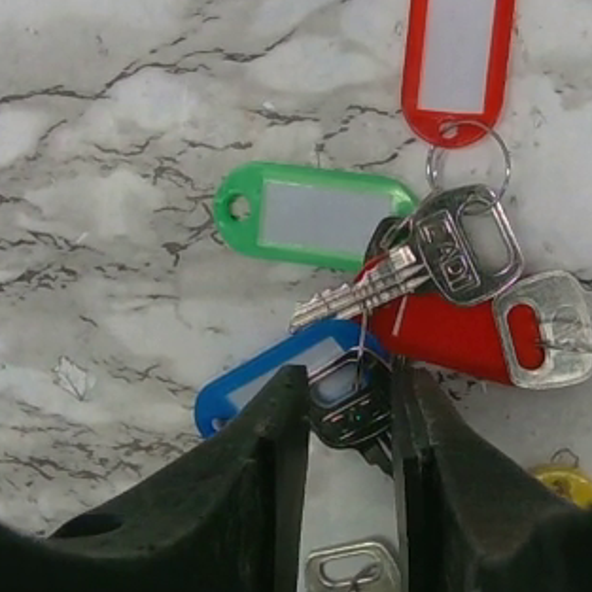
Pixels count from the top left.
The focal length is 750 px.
Which way should the camera turn, right or left, for the red tag @ column 462, row 21 to still be visible after whatever is at the centre of the current view has left the frame?
Right
If a robot asked for the item further left, in the camera's view, chose wrongly, which did it take, the green tag @ column 313, row 216 or the red tag @ column 462, row 21?
The red tag
